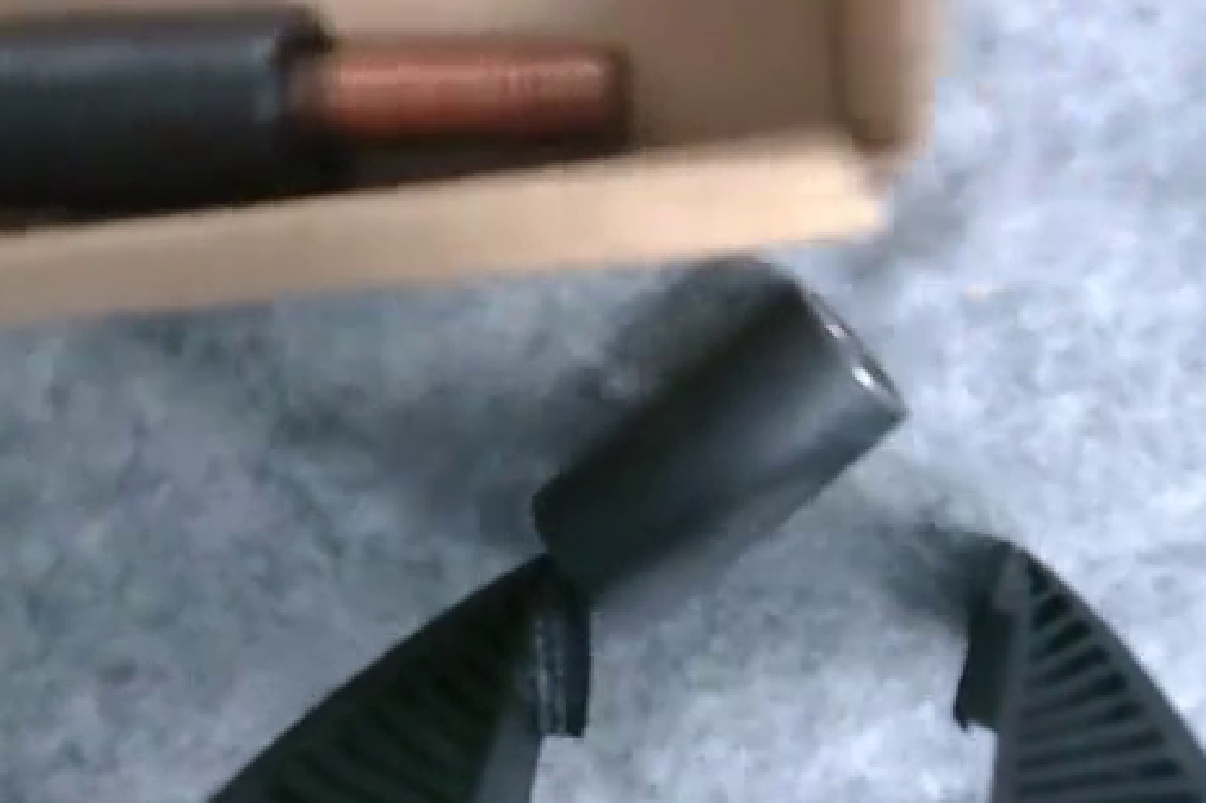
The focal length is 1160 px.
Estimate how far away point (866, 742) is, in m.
0.125
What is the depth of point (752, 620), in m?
0.124
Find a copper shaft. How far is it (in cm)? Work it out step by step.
Position in the image: (424, 89)
Edge pixels: (290, 93), (626, 88)
Apparent size = sqrt((626 - 290)^2 + (93 - 88)^2) = 336 px
True size: about 3.0 cm
Distance from the camera = focal length * true size / apparent size = 1160 * 3.0 / 336 = 10.4 cm
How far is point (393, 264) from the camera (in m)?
0.069
